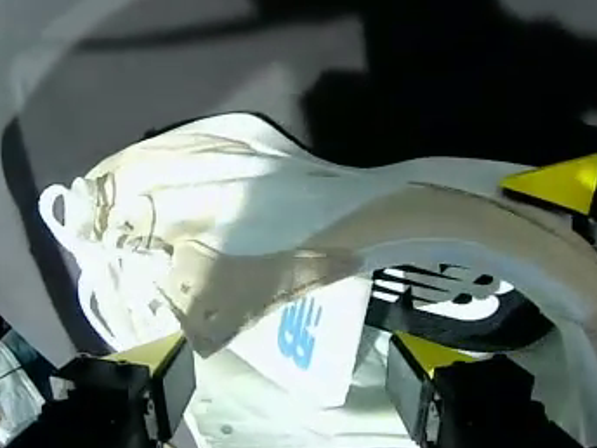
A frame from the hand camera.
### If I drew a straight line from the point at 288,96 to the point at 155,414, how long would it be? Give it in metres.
0.148 m

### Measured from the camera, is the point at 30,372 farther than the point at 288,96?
Yes

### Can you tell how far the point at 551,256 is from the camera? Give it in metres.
0.079 m

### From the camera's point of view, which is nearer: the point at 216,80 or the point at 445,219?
The point at 445,219

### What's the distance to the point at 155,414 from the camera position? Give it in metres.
0.075 m

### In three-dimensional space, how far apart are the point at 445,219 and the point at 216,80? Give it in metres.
0.147 m

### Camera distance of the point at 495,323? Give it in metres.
0.122 m

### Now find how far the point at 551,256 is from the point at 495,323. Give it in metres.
0.053 m

